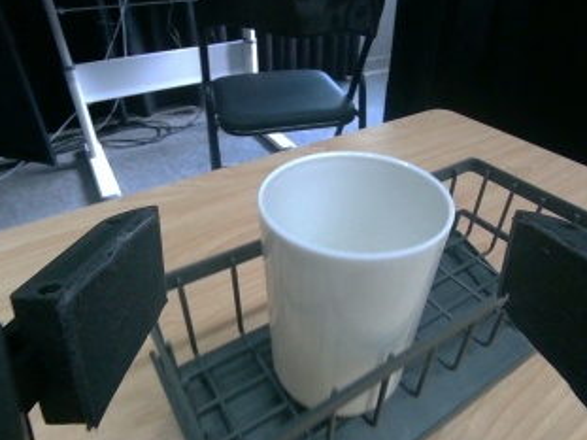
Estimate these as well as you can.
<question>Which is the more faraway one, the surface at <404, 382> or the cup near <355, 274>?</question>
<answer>surface at <404, 382></answer>
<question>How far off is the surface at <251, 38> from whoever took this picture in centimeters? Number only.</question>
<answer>178.3</answer>
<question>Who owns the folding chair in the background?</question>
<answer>Can't tell from the photo.</answer>
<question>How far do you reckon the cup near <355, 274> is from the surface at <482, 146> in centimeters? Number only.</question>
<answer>45.0</answer>
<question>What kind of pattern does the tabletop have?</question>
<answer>A light wood grain.</answer>
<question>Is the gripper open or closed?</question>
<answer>Open.</answer>
